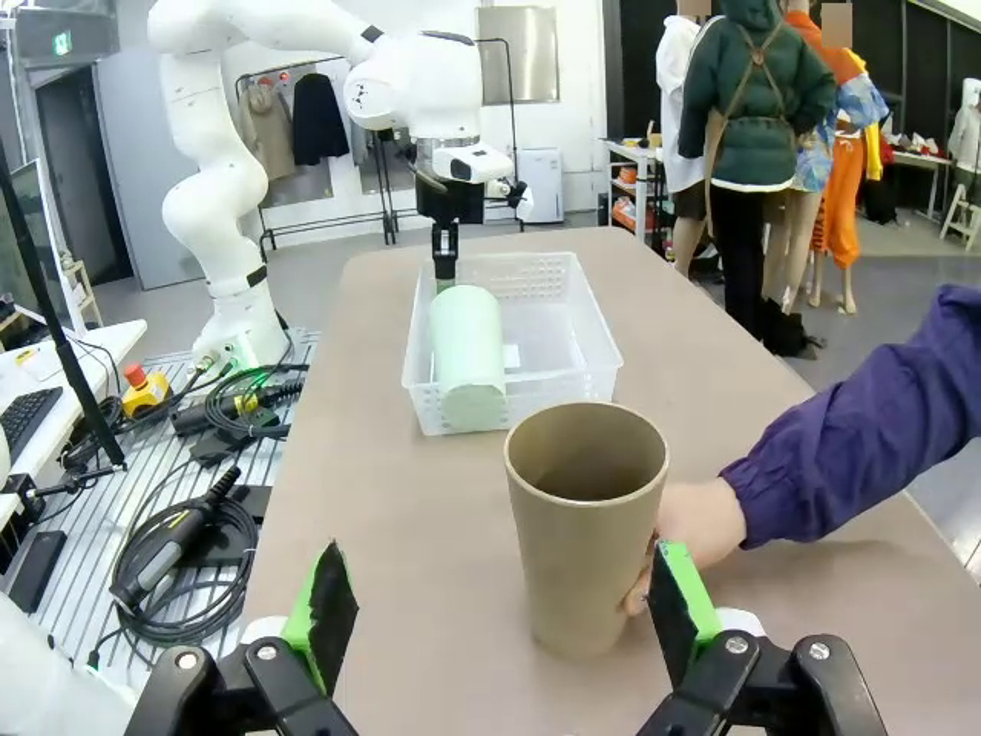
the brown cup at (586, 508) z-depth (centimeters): 25.0
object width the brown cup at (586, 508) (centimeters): 7.4
